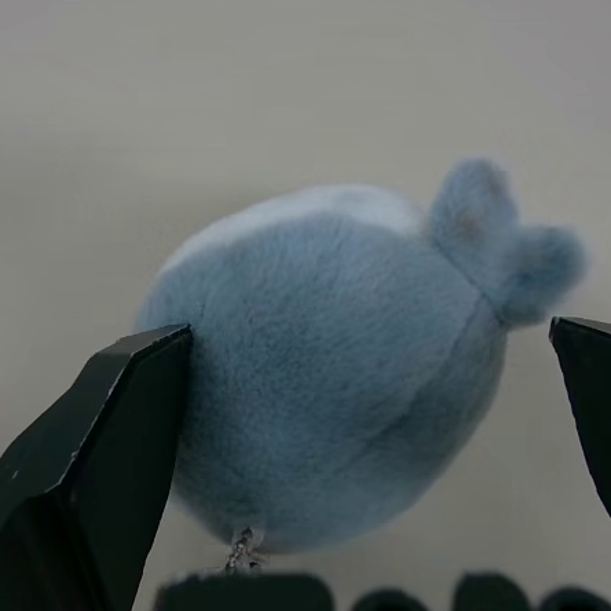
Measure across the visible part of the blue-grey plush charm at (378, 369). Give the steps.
Real size: about 6.1 cm
Edge pixels: (319, 186), (419, 495)
Apparent size = sqrt((419 - 319)^2 + (495 - 186)^2) = 325 px
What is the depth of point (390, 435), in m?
0.091
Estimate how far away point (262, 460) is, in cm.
9.0
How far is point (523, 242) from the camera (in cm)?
9.6
